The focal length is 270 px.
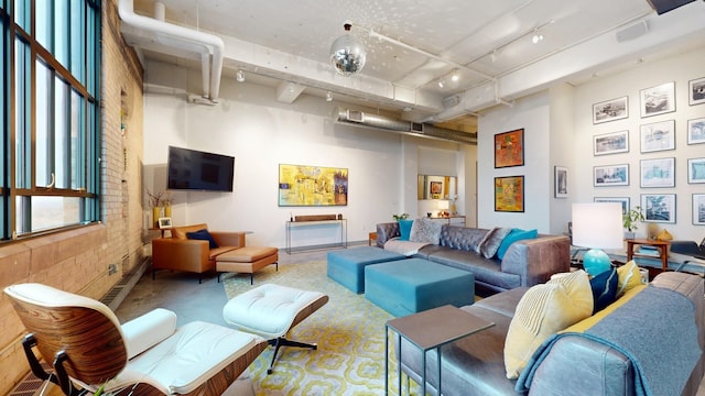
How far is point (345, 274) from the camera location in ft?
11.9

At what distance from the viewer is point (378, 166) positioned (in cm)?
735

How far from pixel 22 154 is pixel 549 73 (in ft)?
20.9

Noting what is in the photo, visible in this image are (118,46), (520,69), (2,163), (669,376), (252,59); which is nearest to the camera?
(669,376)

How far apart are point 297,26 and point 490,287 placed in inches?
166

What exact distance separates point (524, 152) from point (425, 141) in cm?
314

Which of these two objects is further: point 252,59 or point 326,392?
point 252,59

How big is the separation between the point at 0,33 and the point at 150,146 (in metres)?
3.40

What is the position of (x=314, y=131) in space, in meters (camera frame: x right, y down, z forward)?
(-0.90, -1.57, 6.34)

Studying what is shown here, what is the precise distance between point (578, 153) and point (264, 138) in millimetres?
6458

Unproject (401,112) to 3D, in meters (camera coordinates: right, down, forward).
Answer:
(1.36, -2.37, 7.47)

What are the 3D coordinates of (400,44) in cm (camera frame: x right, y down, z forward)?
(69, -222, 388)

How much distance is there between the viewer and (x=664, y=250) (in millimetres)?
3838

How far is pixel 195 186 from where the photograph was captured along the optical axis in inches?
183

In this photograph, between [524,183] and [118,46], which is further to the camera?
[524,183]

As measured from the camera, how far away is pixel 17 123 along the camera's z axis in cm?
175

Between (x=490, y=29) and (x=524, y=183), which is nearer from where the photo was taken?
(x=490, y=29)

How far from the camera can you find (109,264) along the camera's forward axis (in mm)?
3018

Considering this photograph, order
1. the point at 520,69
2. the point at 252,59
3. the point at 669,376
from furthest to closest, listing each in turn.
the point at 520,69 → the point at 252,59 → the point at 669,376

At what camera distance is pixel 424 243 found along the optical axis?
14.6 ft

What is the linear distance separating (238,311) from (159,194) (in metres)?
3.85

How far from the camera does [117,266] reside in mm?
3252

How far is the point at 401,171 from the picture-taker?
25.3 feet
